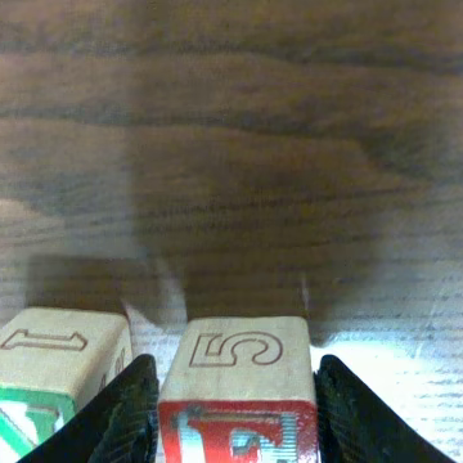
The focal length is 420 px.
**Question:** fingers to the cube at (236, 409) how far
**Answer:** ~0.020 m

